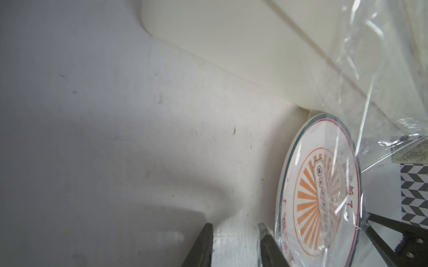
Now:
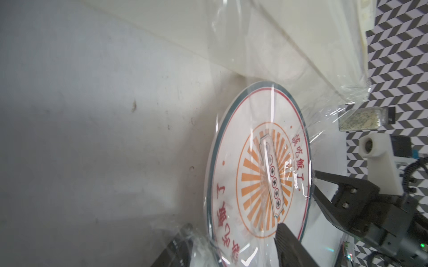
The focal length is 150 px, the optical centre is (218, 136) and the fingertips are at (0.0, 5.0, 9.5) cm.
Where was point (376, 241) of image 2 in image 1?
out of view
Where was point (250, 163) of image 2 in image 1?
[305, 183]
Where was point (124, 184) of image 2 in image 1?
[224, 185]
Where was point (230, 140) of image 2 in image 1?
[294, 162]
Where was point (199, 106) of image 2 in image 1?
[270, 131]
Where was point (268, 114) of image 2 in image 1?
[323, 140]
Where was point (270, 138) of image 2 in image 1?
[322, 163]
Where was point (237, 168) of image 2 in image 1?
[295, 186]
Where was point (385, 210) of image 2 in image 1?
out of view
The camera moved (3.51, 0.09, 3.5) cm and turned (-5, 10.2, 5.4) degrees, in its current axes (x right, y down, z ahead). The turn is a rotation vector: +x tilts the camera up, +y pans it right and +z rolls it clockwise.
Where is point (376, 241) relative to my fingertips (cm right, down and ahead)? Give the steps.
Same point in image 1: out of view, so can't triangulate
Depth by eye: about 15.6 cm
Right of the camera: about 16.6 cm
Down from the camera: about 10.3 cm
Offset = (right, down, depth) - fingertips = (16.6, 10.3, 15.6) - (0.0, 5.0, 9.5) = (16.6, 5.3, 6.1) cm
Between the fingers? no
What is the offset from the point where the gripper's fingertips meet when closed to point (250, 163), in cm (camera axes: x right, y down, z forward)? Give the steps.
Same point in image 1: (305, 183)
Lens distortion: small
Corrected for the turn = (305, 183) rotated by (5, -10.2, -5.4) degrees = (274, 159)
Shift in x = 274 - 250 = 24 px
Pixels from centre = 274 - 218 = 56 px
Depth = (focal length * move right - pixels from centre * move ahead) / shift = (150 * 3.51 - 56 * 3.5) / 24 = (526.5 - 196) / 24 = 330.5 / 24 = 13.8 cm
Right of the camera = (x - centre x) * depth / focal length = (250 - 218) * 13.8 / 150 = 2.9 cm
Down from the camera = (y - centre y) * depth / focal length = (163 - 136) * 13.8 / 150 = 2.5 cm
Offset = (right, down, depth) - fingertips = (2.9, 2.5, 13.8) - (0.0, 5.0, 9.5) = (2.9, -2.5, 4.3) cm
Between the fingers? no
